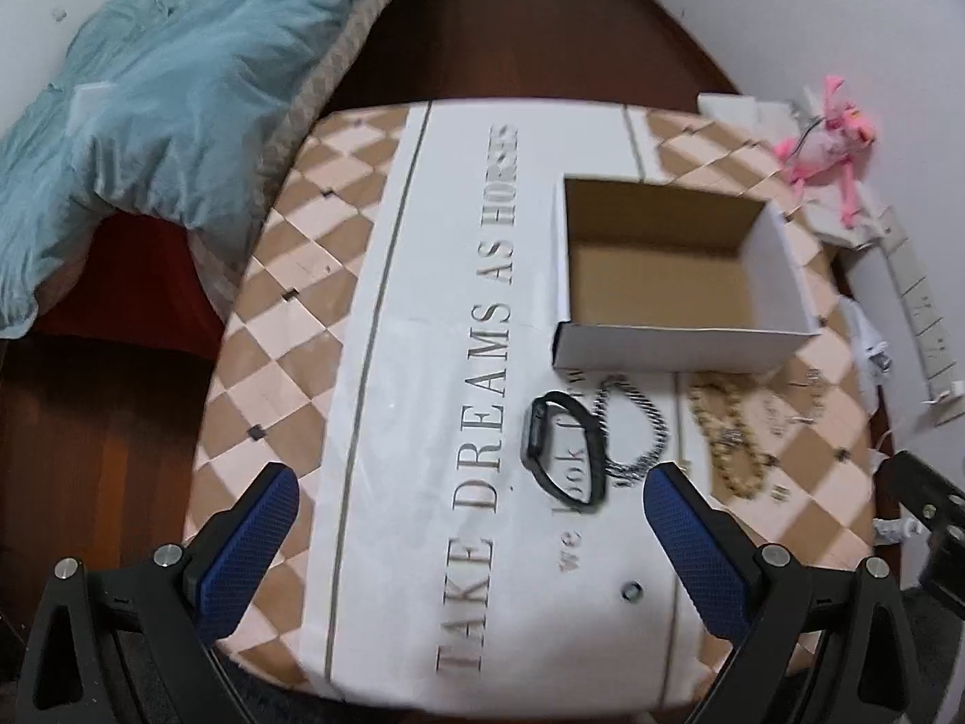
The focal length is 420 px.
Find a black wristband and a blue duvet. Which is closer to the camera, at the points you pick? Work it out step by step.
Black wristband: at (536, 432), depth ≈ 25.2 cm
Blue duvet: at (208, 47), depth ≈ 34.4 cm
Depths: 25.2 < 34.4
Answer: black wristband
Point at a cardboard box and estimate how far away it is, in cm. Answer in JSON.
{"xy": [670, 277], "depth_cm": 31.0}
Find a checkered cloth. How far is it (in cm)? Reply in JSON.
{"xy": [269, 398], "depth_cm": 30.3}
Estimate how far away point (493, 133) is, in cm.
40.4
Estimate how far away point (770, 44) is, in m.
0.729
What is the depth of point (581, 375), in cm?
28.7
